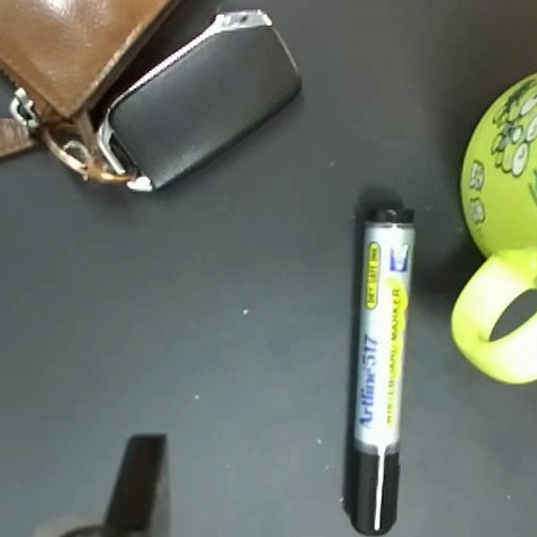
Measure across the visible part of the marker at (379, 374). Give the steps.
True size ~ 12.7 cm
Edges: (369, 535), (390, 209)
Size in pixels = sqrt((390 - 369)**2 + (535 - 209)**2) = 327 px
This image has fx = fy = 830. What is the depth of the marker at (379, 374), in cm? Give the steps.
Depth = focal length * true size / size in pixels = 830 * 12.7 / 327 = 32.2 cm
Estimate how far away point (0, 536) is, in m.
0.328
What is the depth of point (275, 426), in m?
0.330
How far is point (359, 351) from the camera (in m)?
0.315
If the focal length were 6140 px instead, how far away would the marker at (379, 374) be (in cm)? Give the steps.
Depth = focal length * true size / size in pixels = 6140 * 12.7 / 327 = 238.5 cm
